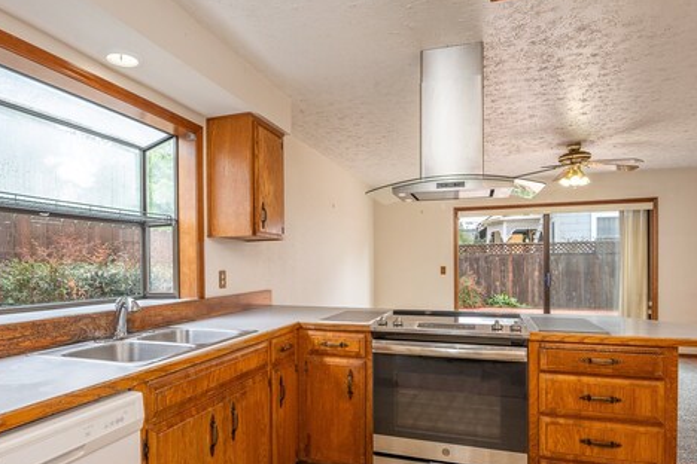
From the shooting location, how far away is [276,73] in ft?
8.73

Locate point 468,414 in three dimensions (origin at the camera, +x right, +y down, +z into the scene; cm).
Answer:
(55, 85, 212)

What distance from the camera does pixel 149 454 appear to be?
4.40 ft

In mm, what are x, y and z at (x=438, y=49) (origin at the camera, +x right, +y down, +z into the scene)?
(445, -911, 2401)

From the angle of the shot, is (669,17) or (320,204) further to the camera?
(320,204)

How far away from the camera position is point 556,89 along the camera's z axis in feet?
9.97

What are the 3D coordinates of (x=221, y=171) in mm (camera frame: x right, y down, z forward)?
(-759, -353, 2679)

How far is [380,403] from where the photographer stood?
2.25 meters

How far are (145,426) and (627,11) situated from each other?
2519 millimetres

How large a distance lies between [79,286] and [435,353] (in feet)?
5.69

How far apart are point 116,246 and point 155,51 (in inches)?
40.7

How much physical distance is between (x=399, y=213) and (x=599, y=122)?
3.17 m

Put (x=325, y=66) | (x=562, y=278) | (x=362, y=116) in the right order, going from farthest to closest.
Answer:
(x=562, y=278) → (x=362, y=116) → (x=325, y=66)

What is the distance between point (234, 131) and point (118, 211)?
80 cm

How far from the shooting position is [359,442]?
234 cm

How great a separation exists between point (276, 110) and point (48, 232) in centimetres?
148

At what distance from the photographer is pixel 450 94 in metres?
2.44

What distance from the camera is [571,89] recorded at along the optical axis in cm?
304

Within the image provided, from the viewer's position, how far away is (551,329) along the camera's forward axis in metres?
2.20

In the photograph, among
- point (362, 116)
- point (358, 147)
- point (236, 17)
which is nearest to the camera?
point (236, 17)

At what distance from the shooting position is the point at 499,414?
209cm

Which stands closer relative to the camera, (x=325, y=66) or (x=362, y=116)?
(x=325, y=66)

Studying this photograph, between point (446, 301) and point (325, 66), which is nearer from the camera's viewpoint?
point (325, 66)
